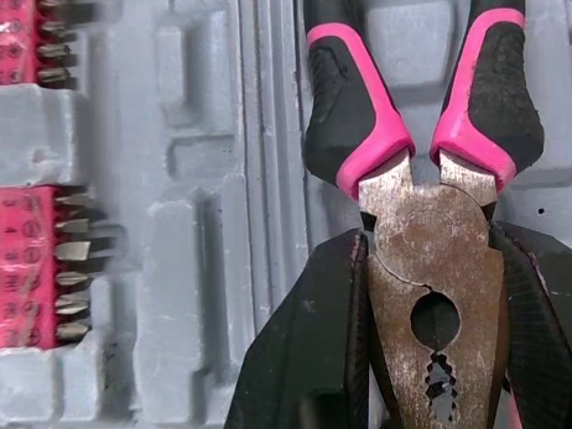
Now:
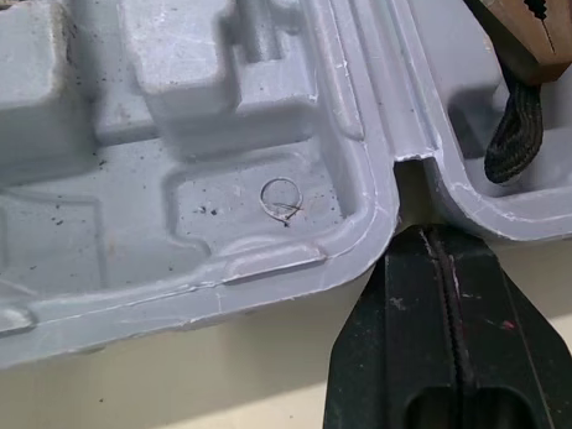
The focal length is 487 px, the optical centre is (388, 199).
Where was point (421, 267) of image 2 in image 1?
on the gripper
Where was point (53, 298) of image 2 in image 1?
out of view
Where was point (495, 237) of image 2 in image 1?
out of view
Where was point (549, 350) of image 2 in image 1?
on the gripper
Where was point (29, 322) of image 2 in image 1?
out of view
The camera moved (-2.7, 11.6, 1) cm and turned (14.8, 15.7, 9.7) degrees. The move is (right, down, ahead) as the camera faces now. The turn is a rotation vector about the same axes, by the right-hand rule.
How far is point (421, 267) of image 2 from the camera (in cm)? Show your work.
In image 1: it moves with the camera, so can't triangulate
Depth ≈ 7.4 cm
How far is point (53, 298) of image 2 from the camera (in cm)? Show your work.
In image 1: out of view, so can't triangulate
Depth ≈ 6.9 cm
